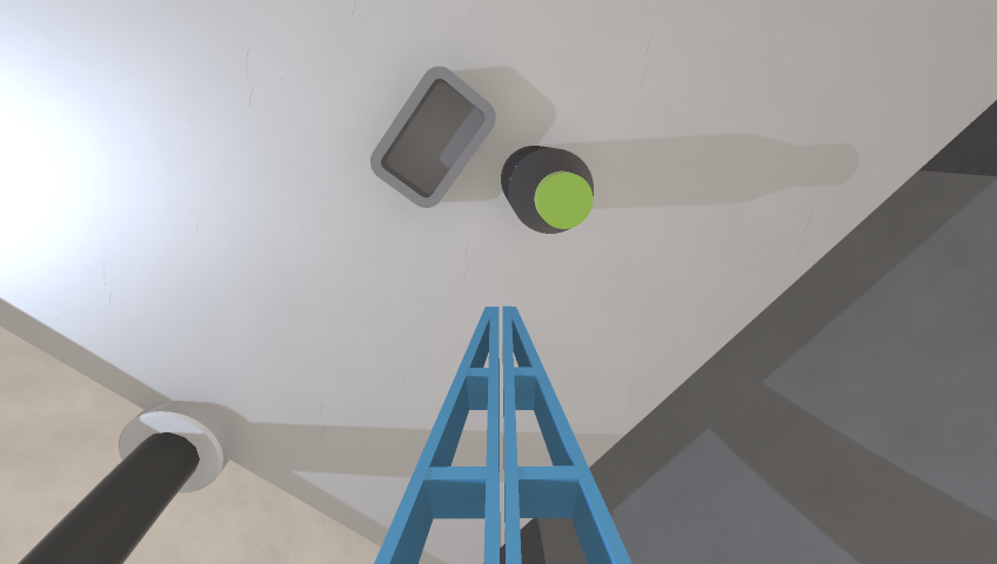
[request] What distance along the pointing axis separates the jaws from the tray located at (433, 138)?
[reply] around 10.0 inches
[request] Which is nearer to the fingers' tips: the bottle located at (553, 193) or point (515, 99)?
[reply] the bottle located at (553, 193)
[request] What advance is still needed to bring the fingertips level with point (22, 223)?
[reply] around 8.5 inches
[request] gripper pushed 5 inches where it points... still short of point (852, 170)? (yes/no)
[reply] yes
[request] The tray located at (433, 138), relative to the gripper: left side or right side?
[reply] left
